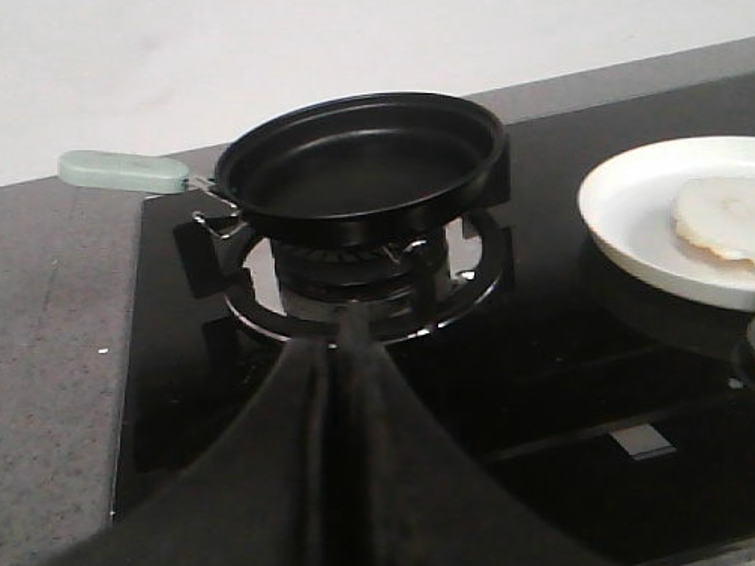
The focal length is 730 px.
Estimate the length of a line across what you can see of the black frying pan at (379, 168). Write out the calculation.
Actual size ≈ 15.2 cm
Edge pixels: (218, 192), (502, 151)
Apparent size = sqrt((502 - 218)^2 + (192 - 151)^2) = 287 px
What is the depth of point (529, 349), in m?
0.38
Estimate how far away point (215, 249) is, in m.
0.43
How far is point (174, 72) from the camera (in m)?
0.66
